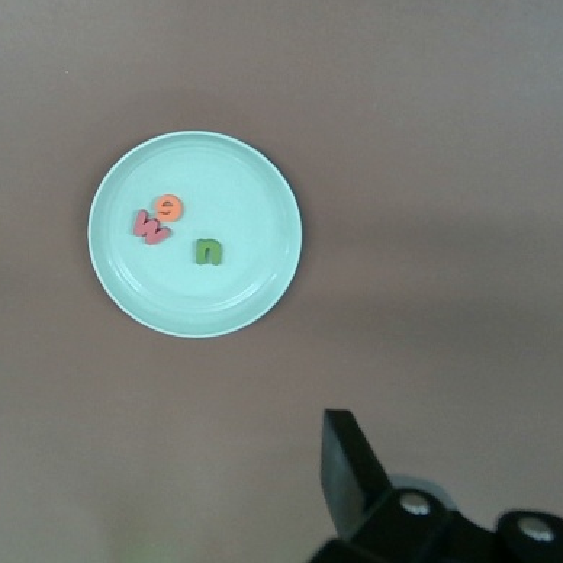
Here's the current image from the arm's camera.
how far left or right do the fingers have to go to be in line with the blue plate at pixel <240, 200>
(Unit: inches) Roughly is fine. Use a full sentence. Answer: Taken left-right from the claw, the blue plate at pixel <240, 200> is located 2 in to the right.
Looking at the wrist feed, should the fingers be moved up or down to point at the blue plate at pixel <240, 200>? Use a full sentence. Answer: To be aimed dead at the blue plate at pixel <240, 200>, I should move in my camera view up.
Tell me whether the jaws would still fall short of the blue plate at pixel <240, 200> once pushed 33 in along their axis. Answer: No.
